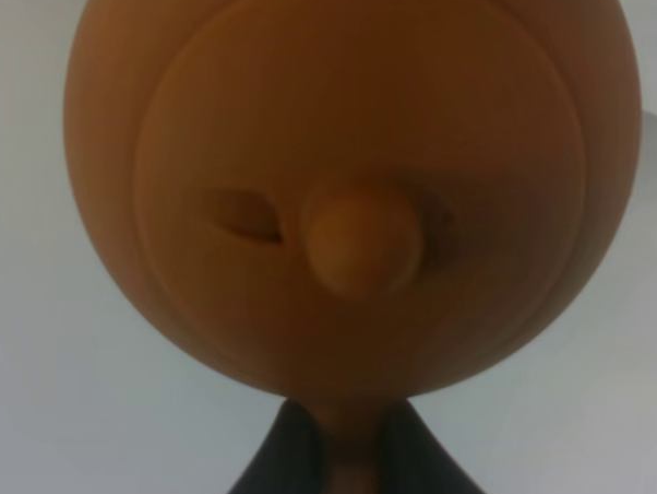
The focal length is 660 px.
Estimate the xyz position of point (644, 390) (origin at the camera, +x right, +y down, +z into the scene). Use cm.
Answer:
(11.7, 5.3, 24.5)

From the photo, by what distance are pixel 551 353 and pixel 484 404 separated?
0.105ft

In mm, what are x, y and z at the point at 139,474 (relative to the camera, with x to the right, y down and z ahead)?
(-76, 91, 268)

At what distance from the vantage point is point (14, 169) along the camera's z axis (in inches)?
8.46

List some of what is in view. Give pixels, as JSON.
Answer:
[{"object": "brown teapot", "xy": [347, 183]}]

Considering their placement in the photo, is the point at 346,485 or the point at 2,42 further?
the point at 2,42

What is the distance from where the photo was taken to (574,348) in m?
0.242

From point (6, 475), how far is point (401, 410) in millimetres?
224

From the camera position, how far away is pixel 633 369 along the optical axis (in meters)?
0.243

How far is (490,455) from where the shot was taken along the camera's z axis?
0.849ft

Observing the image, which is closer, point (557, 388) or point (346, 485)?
point (346, 485)

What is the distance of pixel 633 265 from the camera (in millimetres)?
230

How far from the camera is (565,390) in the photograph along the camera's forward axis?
248 millimetres

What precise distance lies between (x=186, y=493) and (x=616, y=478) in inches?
6.73

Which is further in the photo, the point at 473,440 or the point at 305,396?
the point at 473,440

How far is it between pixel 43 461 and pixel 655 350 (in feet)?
0.782

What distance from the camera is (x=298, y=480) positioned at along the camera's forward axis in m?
0.094

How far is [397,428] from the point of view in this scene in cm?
10.4
